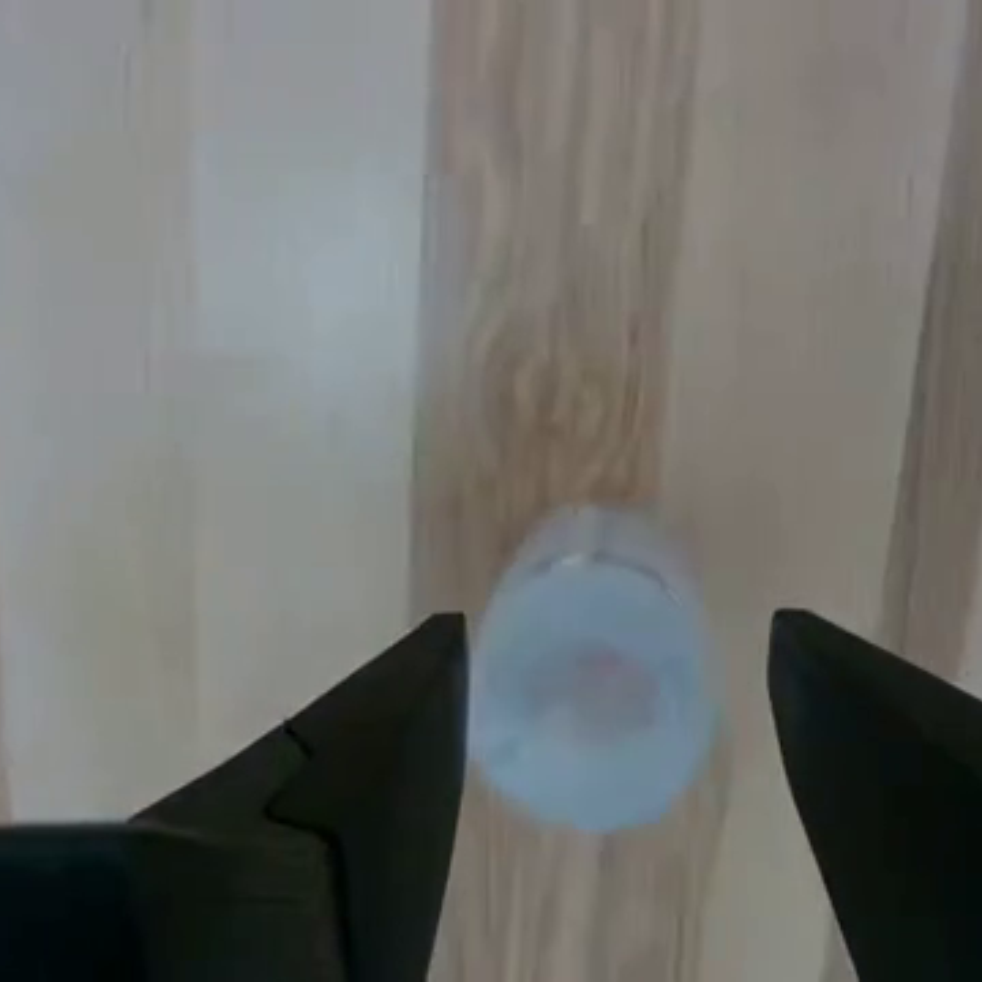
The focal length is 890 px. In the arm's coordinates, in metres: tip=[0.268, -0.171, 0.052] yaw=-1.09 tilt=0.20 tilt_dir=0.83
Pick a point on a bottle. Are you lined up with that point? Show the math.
Bottle: at (593, 694)
Going straight down, the gripper lands at: (617, 619)
Error right in the image: about -0.003 m
Error up in the image: about -0.010 m
Image right, in the arm's axes = (cos(yaw), sin(yaw)) = (cos(-1.09), sin(-1.09)) = (0.462, -0.887)
Image up, in the arm's axes = (-sin(yaw), cos(yaw)) = (0.887, 0.462)
Move = error right * image right + error up * image up = -0.003 * (0.462, -0.887) + (-0.010) * (0.887, 0.462) = (-0.010, -0.002) m
Goal = tip + move = (0.268, -0.171) + (-0.010, -0.002) = (0.258, -0.173) m
Length of the move = sqrt((-0.010)^2 + (-0.002)^2) = 0.010 m
Lined up (within 0.02 m)? 0.010 < 0.02, so yes
